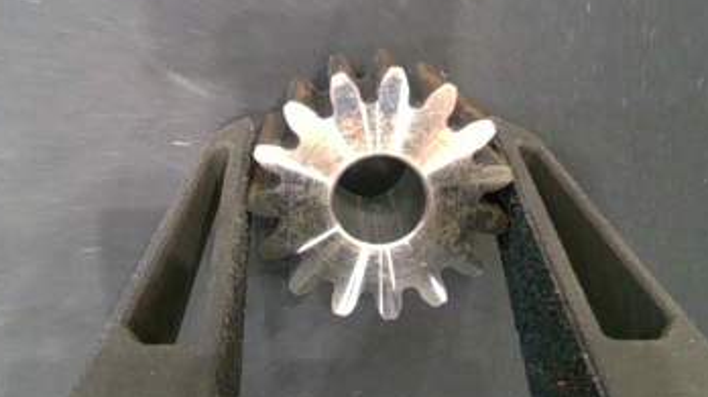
**Range to the spot at (210, 80) (centimetres)? Reply in plain English.**
The depth of the spot at (210, 80) is 12.7 cm.

**For this image, determine the depth of the smaller gear at (373, 192). (in centimetres) Reply in plain English.**
In camera coordinates, the smaller gear at (373, 192) has a depth of 12.1 cm.

**Which of the spot at (135, 96) and the spot at (373, 369) is the camera farther from? Reply in plain English.**
Ranking the spot at (135, 96) and the spot at (373, 369) by depth, the farther comes out as the spot at (373, 369).

